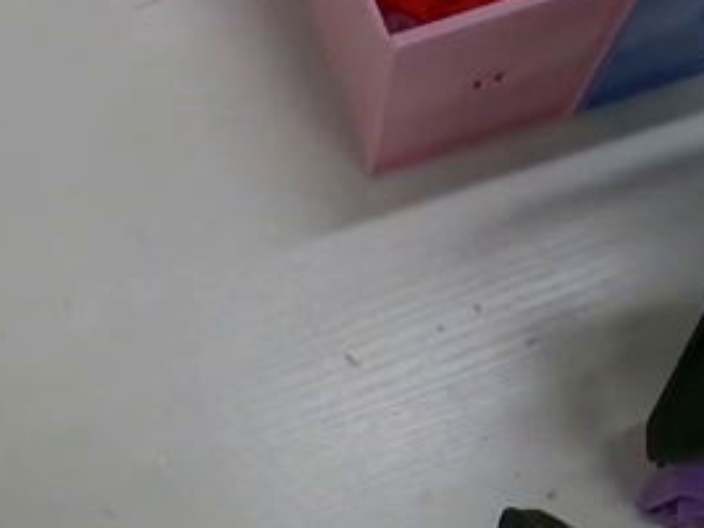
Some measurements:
Prompt: From the camera's viewpoint, is the spot at pixel (264, 179) closer in than the spot at pixel (27, 484)? Write 1 for yes and 0 for no.
Response: 0

Prompt: camera to the spot at pixel (516, 369) distance pls
In cm, please.
Response: about 33.0cm

Prompt: Let me know the depth of the spot at pixel (579, 250). In cm, please.
Response: about 34.7cm

Prompt: Length of the straight line joining the spot at pixel (27, 484) and the spot at pixel (516, 369) (cm)?
Response: about 15.7cm

Prompt: need distance the spot at pixel (109, 174) to the spot at pixel (295, 185)
In cm, please.
Response: about 6.3cm

Prompt: Does the spot at pixel (109, 174) sit beyond the 20cm mark from the camera? Write 1 for yes and 0 for no.
Response: 1

Prompt: Depth to the spot at pixel (195, 510), please. In cm, please.
Response: about 30.5cm

Prompt: In this picture, how far from the camera is the spot at pixel (295, 185) (cm)?
Response: about 35.0cm

